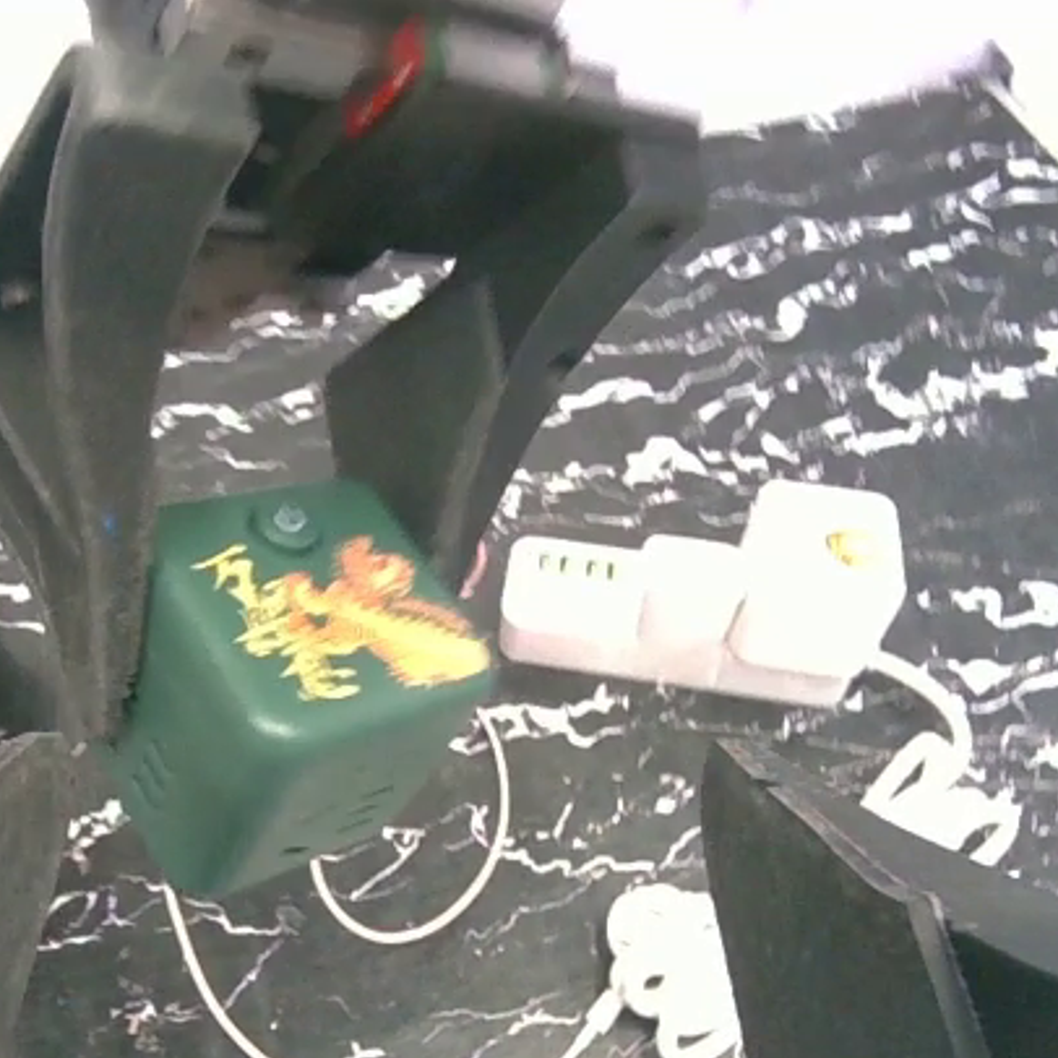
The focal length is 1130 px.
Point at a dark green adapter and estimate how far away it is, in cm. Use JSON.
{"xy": [316, 676], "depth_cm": 19.2}
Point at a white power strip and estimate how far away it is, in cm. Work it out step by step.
Pixel: (754, 618)
Opposite edges: (513, 553), (897, 607)
Apparent size = √((897 - 513)² + (607 - 553)²) = 388 px
Real size ≈ 16.8 cm
Depth = focal length · real size / apparent size = 1130 · 16.8 / 388 = 48.9 cm
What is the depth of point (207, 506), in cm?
20.6
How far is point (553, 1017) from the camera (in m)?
0.439
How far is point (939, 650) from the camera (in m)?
0.527
